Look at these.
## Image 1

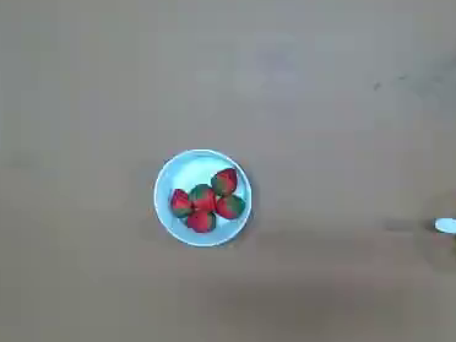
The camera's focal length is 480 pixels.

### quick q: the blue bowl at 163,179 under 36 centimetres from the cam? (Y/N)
N

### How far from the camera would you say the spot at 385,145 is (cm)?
~59.8 centimetres

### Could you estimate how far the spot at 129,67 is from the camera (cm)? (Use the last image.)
~62.7 centimetres

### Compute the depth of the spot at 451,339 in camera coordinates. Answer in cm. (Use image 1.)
~60.8 centimetres

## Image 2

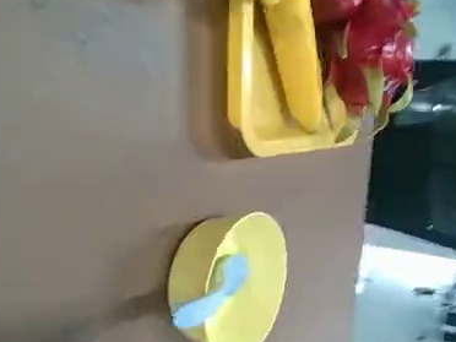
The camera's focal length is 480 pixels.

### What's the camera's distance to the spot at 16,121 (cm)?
~25.7 centimetres

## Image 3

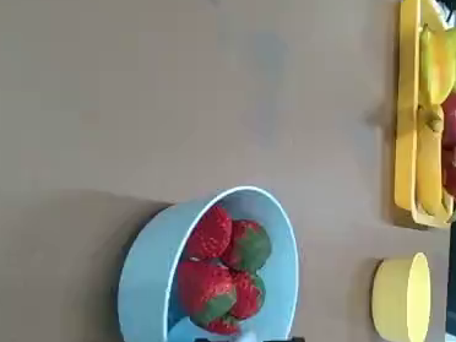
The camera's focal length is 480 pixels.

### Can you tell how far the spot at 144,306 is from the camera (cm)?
~21.5 centimetres

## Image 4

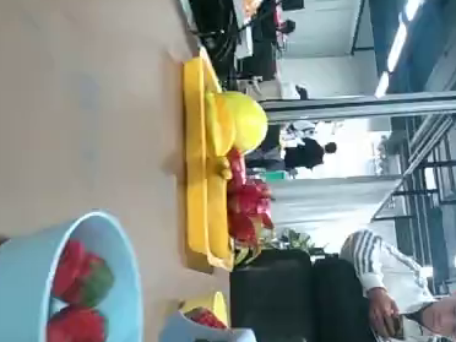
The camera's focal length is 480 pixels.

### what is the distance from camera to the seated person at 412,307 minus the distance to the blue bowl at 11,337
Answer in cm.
~130.1 centimetres

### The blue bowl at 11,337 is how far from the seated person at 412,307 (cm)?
~152.9 centimetres

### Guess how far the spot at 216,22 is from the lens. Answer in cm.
~90.3 centimetres

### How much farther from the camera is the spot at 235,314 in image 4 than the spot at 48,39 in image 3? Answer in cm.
129.0 centimetres

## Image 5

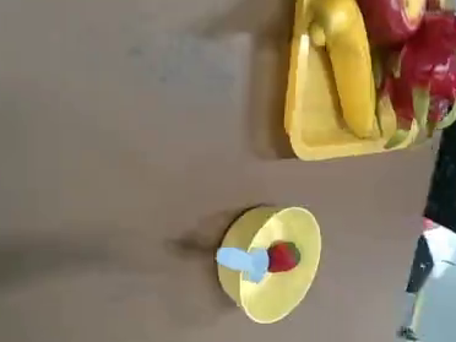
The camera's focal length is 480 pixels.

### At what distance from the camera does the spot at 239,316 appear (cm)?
~50.1 centimetres

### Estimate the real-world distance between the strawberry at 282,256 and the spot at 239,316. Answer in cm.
~8.3 centimetres

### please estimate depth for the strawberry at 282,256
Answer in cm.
~48.5 centimetres

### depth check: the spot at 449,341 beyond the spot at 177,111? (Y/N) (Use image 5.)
Y

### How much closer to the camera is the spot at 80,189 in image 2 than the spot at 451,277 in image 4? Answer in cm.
607.9 centimetres

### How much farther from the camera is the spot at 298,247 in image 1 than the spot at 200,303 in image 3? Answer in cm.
38.1 centimetres

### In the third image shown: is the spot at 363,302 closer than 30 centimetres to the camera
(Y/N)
N

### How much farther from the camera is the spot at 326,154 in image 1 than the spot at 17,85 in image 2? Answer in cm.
35.2 centimetres

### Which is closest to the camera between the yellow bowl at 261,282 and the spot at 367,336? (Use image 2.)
The yellow bowl at 261,282

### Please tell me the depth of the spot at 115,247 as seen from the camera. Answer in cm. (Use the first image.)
~65.1 centimetres

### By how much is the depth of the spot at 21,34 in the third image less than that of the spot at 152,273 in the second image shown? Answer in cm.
13.3 centimetres

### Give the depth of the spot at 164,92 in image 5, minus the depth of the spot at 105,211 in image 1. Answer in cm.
-26.6 centimetres

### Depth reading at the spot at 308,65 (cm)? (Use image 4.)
~667.9 centimetres

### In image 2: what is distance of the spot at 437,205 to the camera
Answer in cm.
~116.2 centimetres

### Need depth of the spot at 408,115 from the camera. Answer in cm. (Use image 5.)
~51.0 centimetres

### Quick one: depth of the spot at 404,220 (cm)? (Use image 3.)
~65.4 centimetres

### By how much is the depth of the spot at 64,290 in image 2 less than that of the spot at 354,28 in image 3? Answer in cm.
22.8 centimetres

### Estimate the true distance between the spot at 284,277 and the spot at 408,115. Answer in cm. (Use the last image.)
~22.4 centimetres

